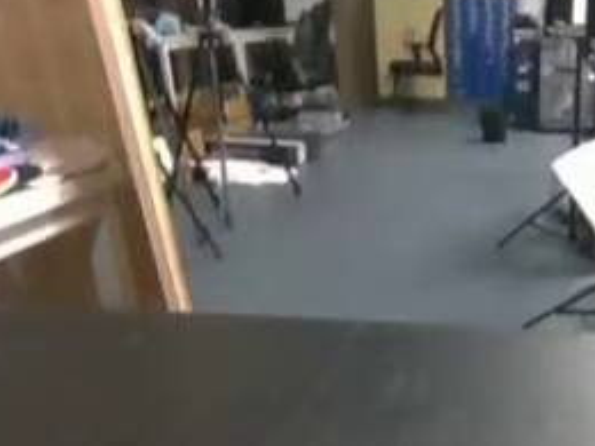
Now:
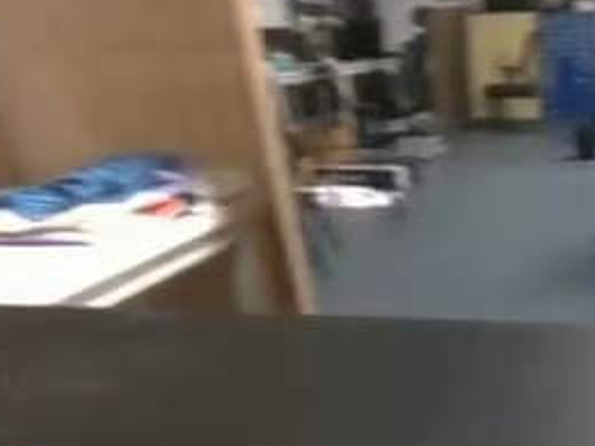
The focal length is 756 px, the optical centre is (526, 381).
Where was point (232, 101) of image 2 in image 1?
[89, 64]
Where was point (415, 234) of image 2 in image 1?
[312, 214]
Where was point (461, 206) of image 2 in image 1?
[361, 186]
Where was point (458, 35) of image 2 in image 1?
[366, 8]
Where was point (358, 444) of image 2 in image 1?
out of view
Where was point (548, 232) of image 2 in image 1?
[450, 215]
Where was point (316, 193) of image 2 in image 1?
[206, 167]
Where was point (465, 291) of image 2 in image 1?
[362, 275]
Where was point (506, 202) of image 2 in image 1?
[408, 183]
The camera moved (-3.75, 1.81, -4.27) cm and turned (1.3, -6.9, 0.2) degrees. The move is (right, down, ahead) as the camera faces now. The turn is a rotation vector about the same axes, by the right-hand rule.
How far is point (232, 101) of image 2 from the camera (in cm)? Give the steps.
Same point in image 1: (89, 64)
Lens distortion: too large to triangulate
Depth ≈ 146.1 cm
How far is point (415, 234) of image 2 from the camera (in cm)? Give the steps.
Same point in image 1: (312, 214)
Lens distortion: small
Without the rotation = (312, 214) rotated by (-1.3, 6.9, -0.2) degrees = (408, 237)
Shift in x = 408 - 415 = -7 px, too small to triangulate
Depth ≈ 403.3 cm
